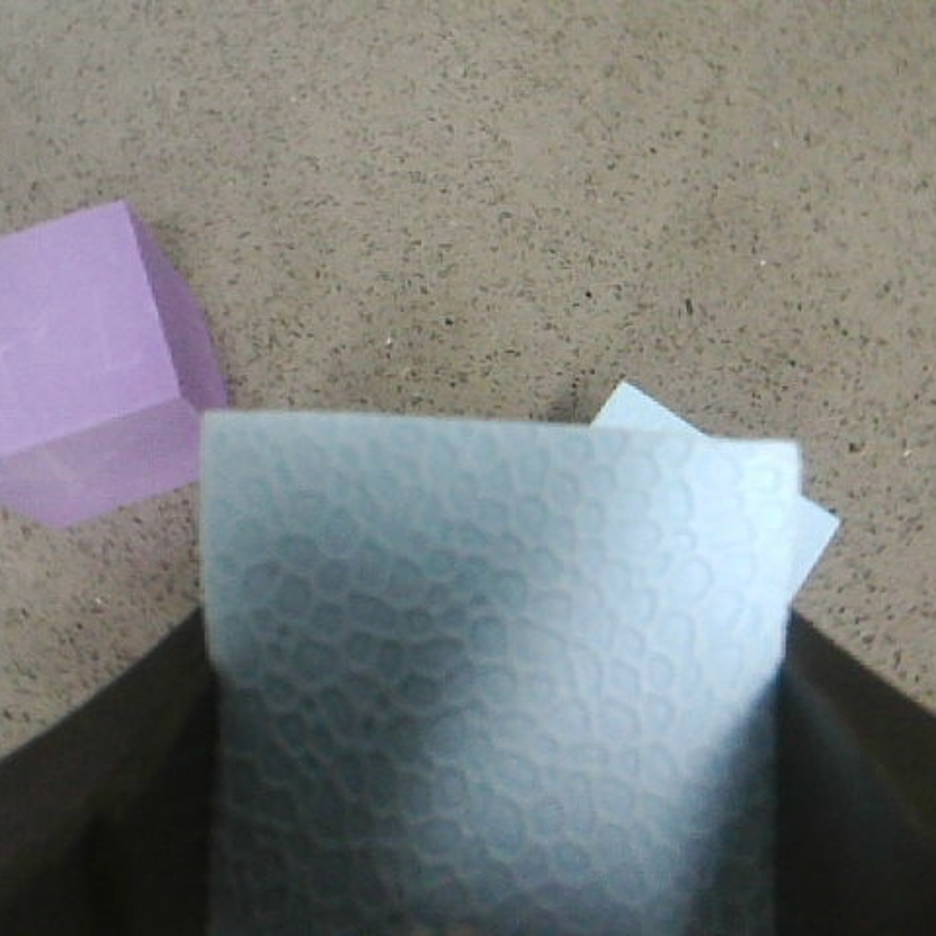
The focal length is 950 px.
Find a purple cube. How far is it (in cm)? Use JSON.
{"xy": [71, 371], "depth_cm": 23.7}
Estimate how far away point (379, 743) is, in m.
0.09
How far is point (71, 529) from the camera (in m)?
0.29
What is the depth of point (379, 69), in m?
0.34
